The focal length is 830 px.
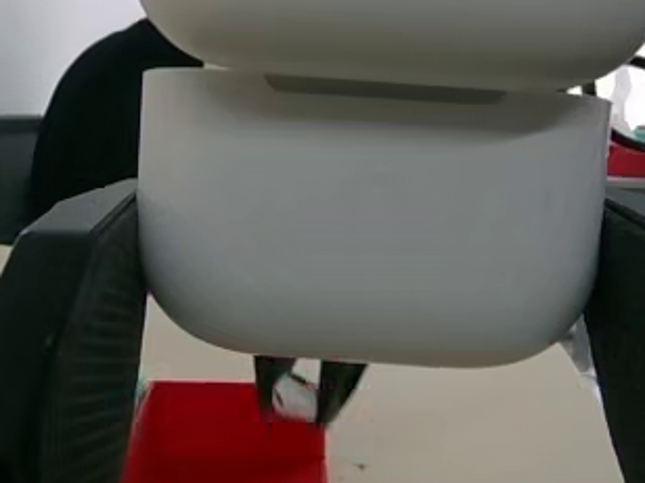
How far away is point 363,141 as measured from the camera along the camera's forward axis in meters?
0.085

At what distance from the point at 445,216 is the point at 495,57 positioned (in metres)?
0.017

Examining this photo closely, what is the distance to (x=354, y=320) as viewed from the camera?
8.7cm

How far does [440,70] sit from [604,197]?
25 millimetres

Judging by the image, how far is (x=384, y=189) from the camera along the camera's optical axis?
0.279ft

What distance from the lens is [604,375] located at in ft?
0.301

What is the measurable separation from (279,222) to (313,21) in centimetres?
2.2

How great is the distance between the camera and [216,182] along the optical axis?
86 millimetres

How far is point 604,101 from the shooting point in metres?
0.087

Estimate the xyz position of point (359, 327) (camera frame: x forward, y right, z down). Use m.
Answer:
(0.088, 0.004, 0.009)

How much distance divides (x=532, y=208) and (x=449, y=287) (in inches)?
0.46

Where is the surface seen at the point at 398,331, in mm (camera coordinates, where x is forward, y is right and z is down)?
(88, 8, 9)

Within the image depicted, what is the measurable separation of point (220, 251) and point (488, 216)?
28 mm

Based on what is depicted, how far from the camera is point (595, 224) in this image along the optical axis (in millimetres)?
88

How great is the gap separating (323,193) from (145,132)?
0.021 metres

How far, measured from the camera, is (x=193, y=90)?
8.5 centimetres

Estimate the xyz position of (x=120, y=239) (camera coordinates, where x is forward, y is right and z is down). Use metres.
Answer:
(0.086, -0.021, 0.000)

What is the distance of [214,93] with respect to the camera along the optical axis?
85 millimetres
